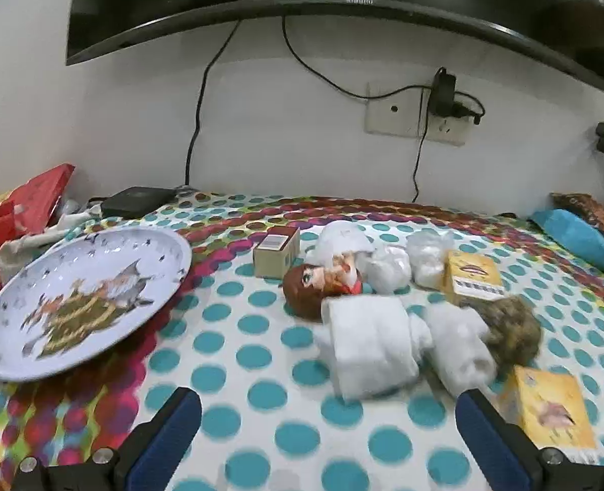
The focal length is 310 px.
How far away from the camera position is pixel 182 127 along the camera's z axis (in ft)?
1.639

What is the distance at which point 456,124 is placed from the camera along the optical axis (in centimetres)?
44.5

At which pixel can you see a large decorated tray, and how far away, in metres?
[81,302], 0.255 metres

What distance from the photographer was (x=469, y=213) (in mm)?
488

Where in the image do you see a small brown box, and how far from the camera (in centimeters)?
(275, 252), 28.1 centimeters

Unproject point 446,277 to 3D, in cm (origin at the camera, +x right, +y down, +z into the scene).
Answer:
(13.2, 2.6, 26.1)

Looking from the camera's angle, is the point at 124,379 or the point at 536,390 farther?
the point at 124,379

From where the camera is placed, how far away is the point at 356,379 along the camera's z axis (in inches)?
6.23

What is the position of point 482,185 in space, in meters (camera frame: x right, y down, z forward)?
(0.318, -0.121, 0.484)

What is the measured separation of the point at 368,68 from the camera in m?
0.430

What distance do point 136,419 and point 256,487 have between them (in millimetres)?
87

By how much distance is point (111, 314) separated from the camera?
23.9 cm

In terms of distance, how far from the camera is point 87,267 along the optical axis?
0.319 meters

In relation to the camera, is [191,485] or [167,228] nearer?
[191,485]

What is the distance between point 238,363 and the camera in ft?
0.638

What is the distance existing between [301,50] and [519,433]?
0.527 metres

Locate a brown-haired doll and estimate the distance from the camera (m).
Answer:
(318, 285), 0.220 m

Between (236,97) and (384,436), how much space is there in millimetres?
510

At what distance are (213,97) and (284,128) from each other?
0.138 m

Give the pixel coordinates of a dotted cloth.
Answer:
(283, 453)

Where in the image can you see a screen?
[333, 0]

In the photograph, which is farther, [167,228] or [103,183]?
[103,183]

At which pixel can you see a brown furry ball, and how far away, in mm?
(515, 332), 158 mm
